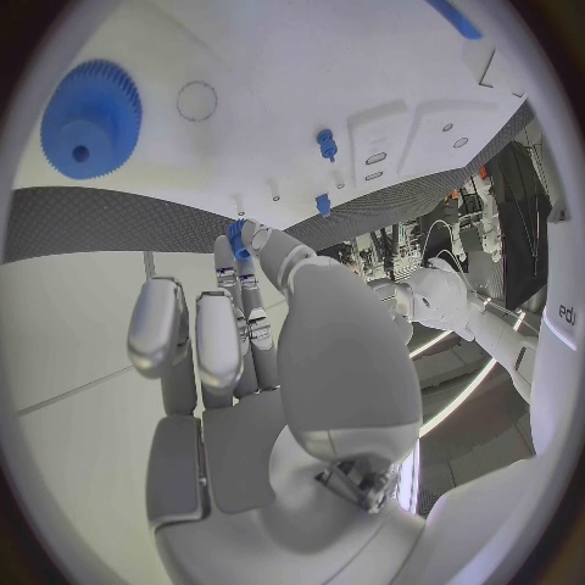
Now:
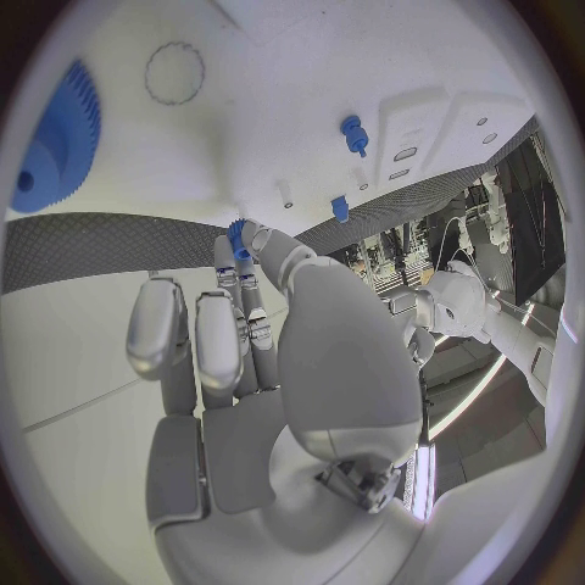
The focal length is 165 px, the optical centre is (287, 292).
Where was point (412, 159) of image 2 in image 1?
[383, 162]
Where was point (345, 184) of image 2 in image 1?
[326, 184]
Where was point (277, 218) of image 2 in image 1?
[268, 211]
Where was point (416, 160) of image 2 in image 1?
[387, 163]
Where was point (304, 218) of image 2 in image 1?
[292, 212]
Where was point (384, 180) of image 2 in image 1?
[361, 181]
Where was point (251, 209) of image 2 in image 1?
[246, 201]
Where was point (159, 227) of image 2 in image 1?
[168, 210]
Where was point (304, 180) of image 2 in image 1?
[289, 179]
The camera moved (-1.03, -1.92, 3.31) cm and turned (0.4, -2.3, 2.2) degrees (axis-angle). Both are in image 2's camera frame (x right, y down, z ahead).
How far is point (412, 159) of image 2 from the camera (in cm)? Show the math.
In image 1: (383, 162)
Lens distortion: too large to triangulate
Estimated depth ≈ 11.9 cm
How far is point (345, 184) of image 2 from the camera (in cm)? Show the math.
In image 1: (326, 184)
Lens distortion: too large to triangulate
Estimated depth ≈ 16.5 cm
